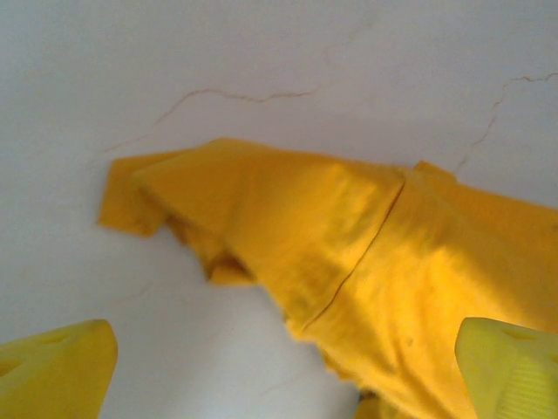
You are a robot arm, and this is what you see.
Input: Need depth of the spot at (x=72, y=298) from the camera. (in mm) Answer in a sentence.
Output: I'd estimate 157 mm.
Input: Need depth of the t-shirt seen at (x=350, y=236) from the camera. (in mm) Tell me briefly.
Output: 151 mm or so.
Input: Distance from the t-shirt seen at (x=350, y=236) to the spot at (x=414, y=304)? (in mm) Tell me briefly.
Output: Close to 42 mm.
